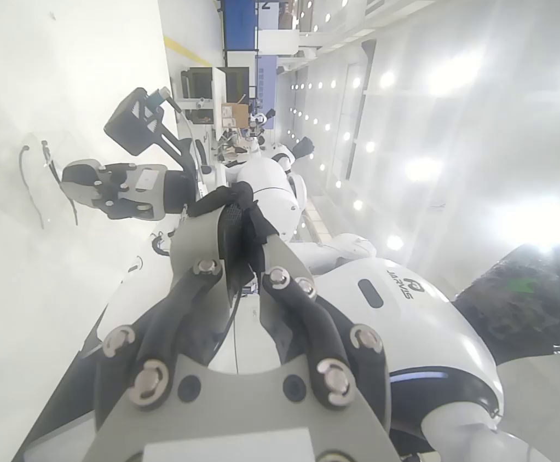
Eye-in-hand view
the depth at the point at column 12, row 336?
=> 23.0 cm
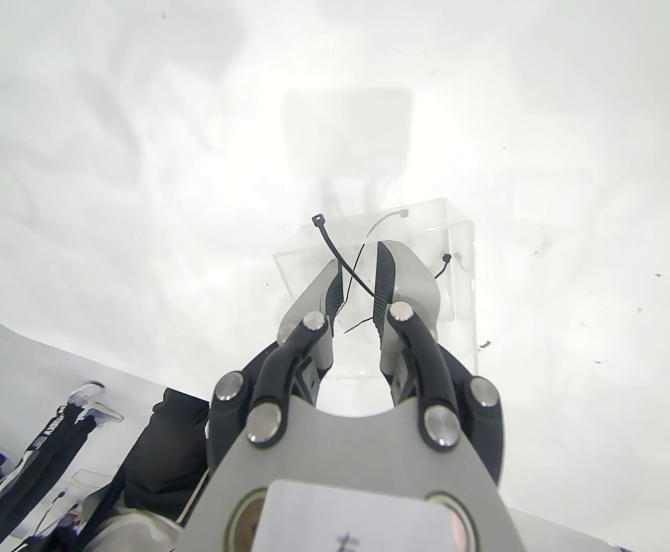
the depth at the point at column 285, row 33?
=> 11.4 cm
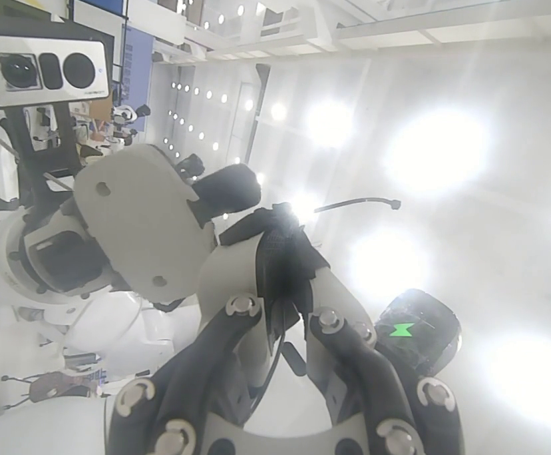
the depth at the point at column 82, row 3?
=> 489.4 cm
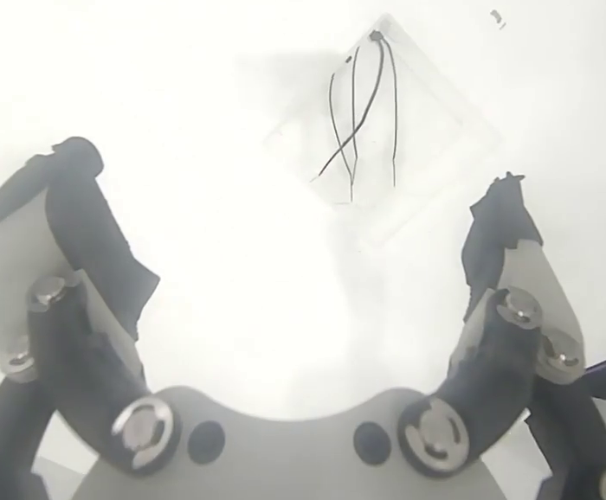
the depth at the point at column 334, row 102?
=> 22.8 cm
